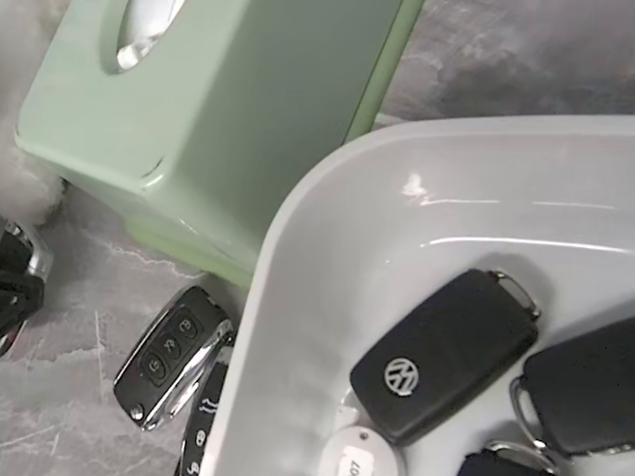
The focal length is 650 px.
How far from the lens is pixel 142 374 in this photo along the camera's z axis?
0.974ft

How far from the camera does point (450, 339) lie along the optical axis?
0.25 meters

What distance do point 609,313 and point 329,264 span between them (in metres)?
0.09

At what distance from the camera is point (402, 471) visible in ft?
0.83

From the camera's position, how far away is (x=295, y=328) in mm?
250

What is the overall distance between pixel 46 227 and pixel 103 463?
5.88 inches

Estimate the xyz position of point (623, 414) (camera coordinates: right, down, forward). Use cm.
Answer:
(8.5, 4.8, 22.8)

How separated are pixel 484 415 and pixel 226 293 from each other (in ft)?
0.39

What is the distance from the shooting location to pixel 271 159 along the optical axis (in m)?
0.27

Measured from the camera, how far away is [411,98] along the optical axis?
1.025ft

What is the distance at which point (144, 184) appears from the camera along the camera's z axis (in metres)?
0.23

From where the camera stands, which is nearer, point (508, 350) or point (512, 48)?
point (508, 350)

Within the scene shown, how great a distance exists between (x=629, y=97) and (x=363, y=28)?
101 millimetres

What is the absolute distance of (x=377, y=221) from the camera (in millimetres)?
264

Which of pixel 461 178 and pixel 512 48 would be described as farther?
pixel 512 48

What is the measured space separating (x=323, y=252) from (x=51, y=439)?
7.40 inches

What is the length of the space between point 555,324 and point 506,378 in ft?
0.08

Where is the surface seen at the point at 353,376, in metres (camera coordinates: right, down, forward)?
(0.011, 0.048, 0.261)

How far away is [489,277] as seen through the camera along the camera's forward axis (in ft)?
0.84

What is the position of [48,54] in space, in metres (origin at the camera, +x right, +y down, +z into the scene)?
(-0.120, -0.079, 0.276)
